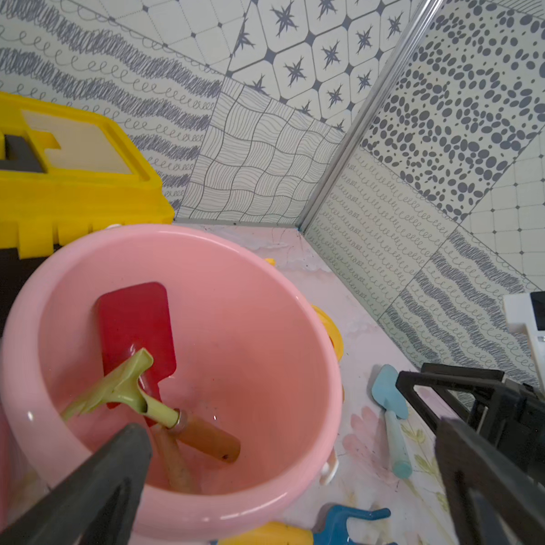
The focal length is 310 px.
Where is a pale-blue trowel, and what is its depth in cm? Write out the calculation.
Location: (387, 396)
Opposite edges: (381, 368), (409, 476)
Apparent size = √((409 - 381)² + (476 - 368)²) = 112 px
Physical size ≈ 17.7 cm
Depth = focal length · physical size / apparent size = 310 · 17.7 / 112 = 49.0 cm
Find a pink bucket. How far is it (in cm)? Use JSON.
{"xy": [257, 377], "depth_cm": 32.1}
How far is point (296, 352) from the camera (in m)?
0.283
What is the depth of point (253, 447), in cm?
30.7
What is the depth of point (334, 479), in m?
0.382
